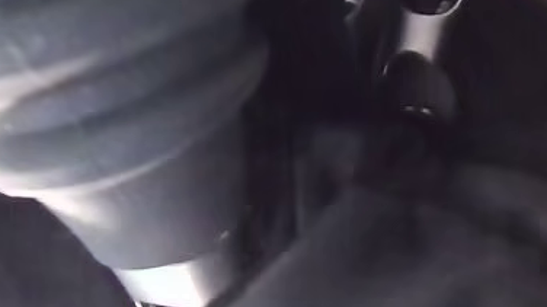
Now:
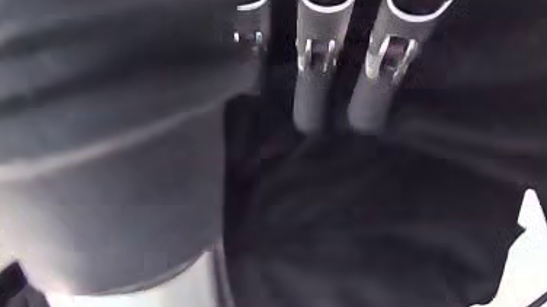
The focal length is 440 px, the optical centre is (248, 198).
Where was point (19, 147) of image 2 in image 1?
moved
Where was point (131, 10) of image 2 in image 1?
on the gripper
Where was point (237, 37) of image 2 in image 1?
on the gripper
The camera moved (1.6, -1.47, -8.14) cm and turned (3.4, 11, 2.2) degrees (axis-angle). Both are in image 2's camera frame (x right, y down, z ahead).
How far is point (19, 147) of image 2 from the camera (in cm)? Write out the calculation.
In image 1: it moved, so can't triangulate
Depth ≈ 5.2 cm
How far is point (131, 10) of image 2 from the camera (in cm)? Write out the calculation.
In image 1: it moves with the camera, so can't triangulate
Depth ≈ 4.8 cm
